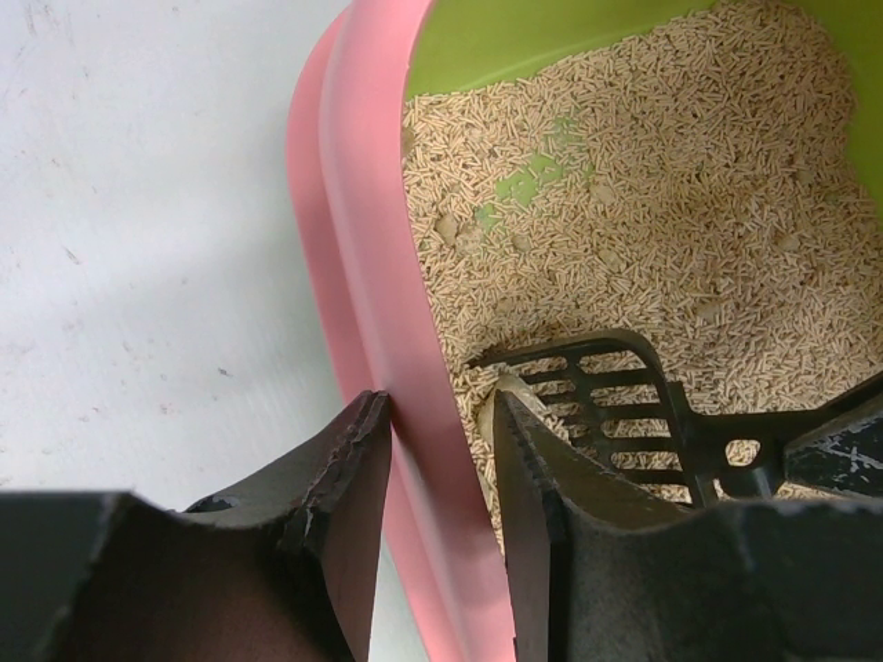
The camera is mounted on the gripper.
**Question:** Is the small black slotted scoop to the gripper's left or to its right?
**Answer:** right

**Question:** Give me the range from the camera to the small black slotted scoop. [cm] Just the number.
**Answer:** 15.6

